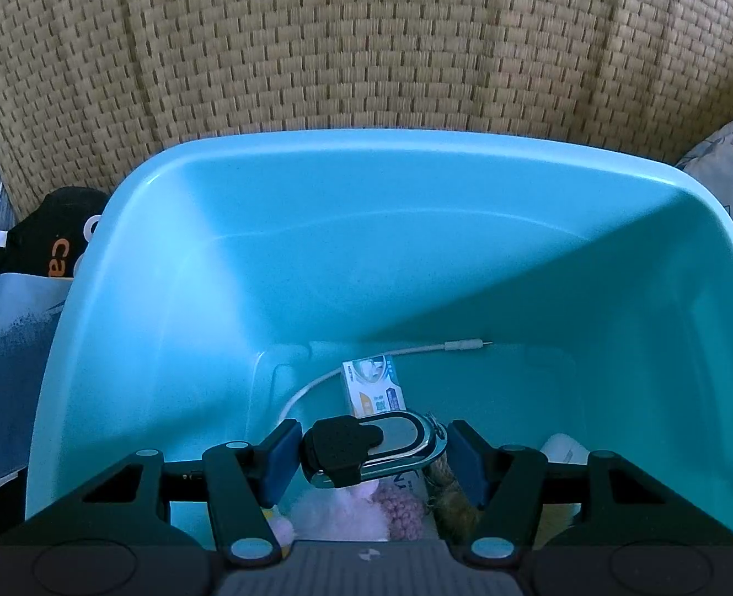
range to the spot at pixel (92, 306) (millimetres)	110
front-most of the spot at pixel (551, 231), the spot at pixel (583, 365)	spot at pixel (551, 231)
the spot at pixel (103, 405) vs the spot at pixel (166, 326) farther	spot at pixel (166, 326)
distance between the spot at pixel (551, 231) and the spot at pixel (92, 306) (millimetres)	180
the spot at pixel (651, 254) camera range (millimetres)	161
